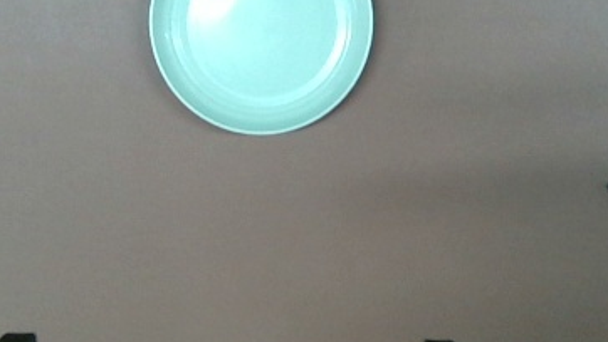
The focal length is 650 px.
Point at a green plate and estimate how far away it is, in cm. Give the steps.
Location: (261, 22)
Endpoints: (148, 21), (373, 21)
Size in pixels = 373 - 148 = 225 px
Actual size ≈ 20.2 cm
Depth = focal length * actual size / size in pixels = 650 * 20.2 / 225 = 58.4 cm
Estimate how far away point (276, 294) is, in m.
0.644
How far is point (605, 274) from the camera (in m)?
0.631
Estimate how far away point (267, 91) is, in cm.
60.9
